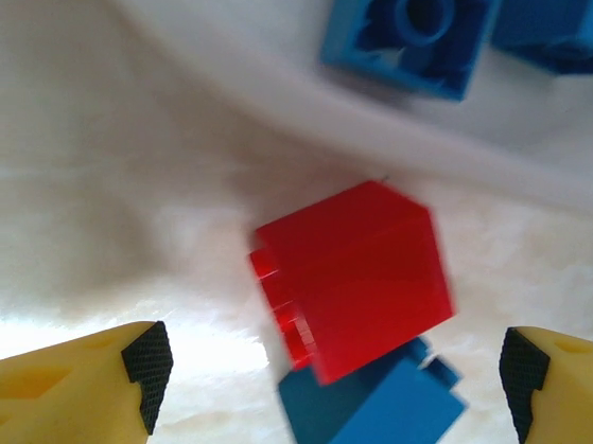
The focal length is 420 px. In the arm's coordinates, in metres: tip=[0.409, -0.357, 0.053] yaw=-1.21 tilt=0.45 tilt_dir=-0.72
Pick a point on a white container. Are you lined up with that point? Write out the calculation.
White container: pixel (237, 4)
Going straight down, the gripper lands at: (333, 341)
Gap right in the image ~ -0.012 m
Gap up in the image ~ 0.075 m
Image right, in the arm's axes = (cos(yaw), sin(yaw)) = (cos(-1.21), sin(-1.21)) = (0.353, -0.936)
Image up, in the arm's axes = (-sin(yaw), cos(yaw)) = (0.936, 0.353)
Move = gap right * image right + gap up * image up = -0.012 * (0.353, -0.936) + 0.075 * (0.936, 0.353) = (0.066, 0.038) m
New position = tip + move = (0.409, -0.357) + (0.066, 0.038) = (0.475, -0.319) m
Distance to move = sqrt(0.066**2 + 0.038**2) = 0.076 m
Lined up (within 0.02 m)? 0.076 >= 0.02, so no
